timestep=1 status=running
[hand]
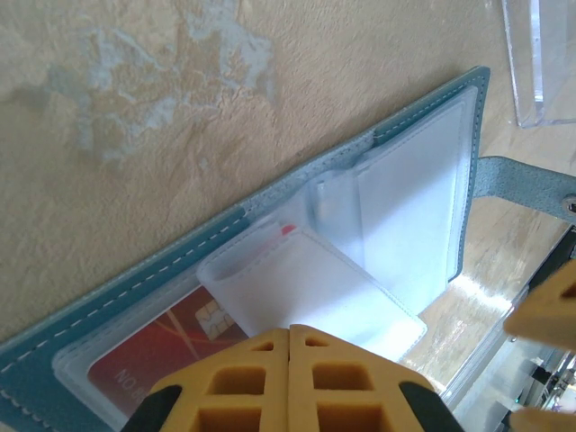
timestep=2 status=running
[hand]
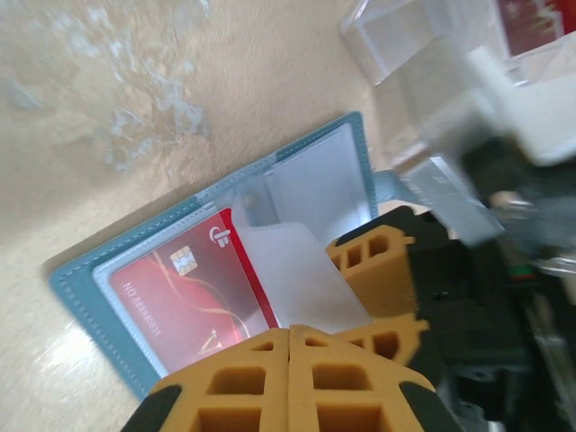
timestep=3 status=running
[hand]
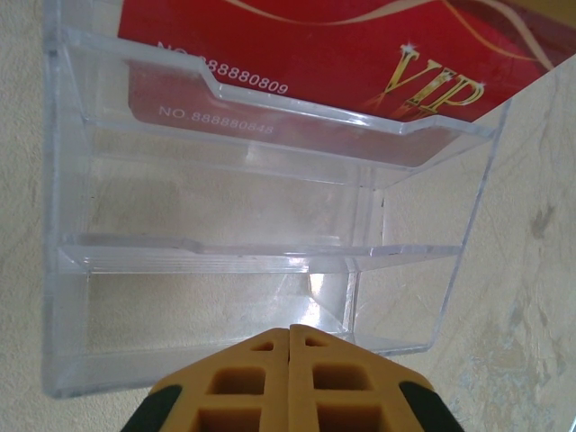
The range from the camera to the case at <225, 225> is 12.5 cm.
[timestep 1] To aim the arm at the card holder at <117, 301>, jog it 3.4 cm left and 2.5 cm up.
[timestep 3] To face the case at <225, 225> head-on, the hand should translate 2.2 cm left and 1.3 cm up.
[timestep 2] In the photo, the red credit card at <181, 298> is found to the left of the gripper.
